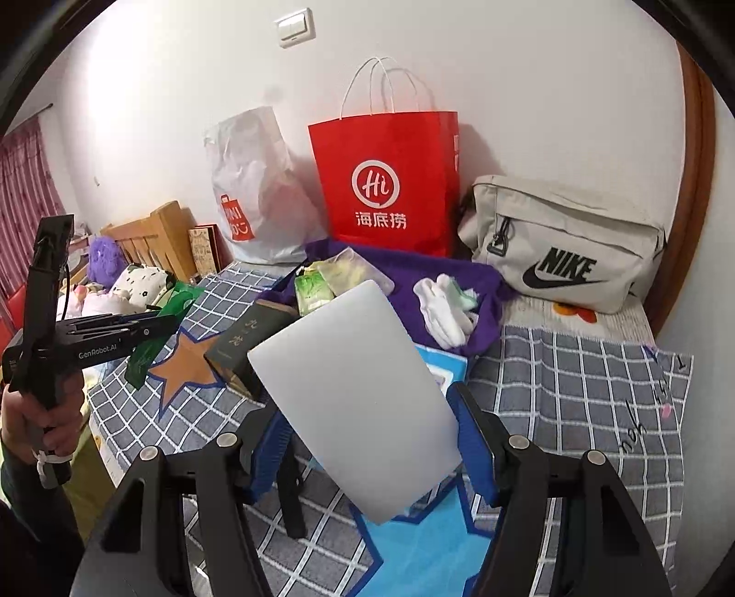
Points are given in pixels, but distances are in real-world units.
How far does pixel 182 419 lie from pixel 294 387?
0.339 m

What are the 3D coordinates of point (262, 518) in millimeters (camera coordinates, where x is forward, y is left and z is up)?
(211, 111, -206)

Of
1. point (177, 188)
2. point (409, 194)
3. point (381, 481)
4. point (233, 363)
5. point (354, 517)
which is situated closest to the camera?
point (381, 481)

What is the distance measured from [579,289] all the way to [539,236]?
0.353ft

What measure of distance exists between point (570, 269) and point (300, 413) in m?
0.421

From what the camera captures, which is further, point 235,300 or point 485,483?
point 235,300

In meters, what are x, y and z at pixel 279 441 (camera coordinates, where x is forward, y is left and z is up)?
(0.087, 0.032, -0.044)

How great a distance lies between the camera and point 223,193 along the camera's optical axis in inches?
17.97

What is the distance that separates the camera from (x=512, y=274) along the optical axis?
40.3cm

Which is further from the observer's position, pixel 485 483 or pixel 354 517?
pixel 354 517

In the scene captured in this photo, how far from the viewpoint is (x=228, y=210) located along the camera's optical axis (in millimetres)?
478

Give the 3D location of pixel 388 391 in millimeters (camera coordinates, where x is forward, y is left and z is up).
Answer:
(96, -5, -28)

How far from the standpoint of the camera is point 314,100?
1.522ft

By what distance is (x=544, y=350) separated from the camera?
327mm

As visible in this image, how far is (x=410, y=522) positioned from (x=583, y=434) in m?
0.207

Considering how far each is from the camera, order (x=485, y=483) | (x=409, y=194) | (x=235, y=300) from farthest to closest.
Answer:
1. (x=235, y=300)
2. (x=409, y=194)
3. (x=485, y=483)

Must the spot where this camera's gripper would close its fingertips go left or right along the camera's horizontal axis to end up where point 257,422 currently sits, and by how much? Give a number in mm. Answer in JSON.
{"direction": "left", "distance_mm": 39}

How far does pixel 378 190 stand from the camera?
1.422ft

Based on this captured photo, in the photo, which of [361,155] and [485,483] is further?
[361,155]

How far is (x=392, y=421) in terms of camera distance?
0.094 meters

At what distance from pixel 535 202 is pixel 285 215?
0.429 m

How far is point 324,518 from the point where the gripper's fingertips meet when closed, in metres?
0.183

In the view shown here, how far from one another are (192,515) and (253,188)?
502 mm

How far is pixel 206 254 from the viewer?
870 millimetres

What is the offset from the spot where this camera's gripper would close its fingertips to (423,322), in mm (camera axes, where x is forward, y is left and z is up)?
(261, -68, 23)

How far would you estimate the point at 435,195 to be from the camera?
1.319 ft

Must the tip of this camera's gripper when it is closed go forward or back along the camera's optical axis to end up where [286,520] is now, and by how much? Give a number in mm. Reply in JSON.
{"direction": "forward", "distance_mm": 80}
